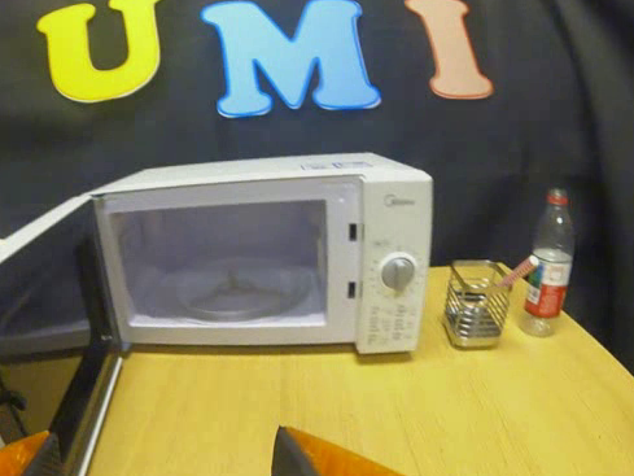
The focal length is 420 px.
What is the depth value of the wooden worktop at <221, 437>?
35.1 cm.

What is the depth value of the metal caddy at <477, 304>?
51.3 cm.

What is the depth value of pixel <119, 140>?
81.3 cm.

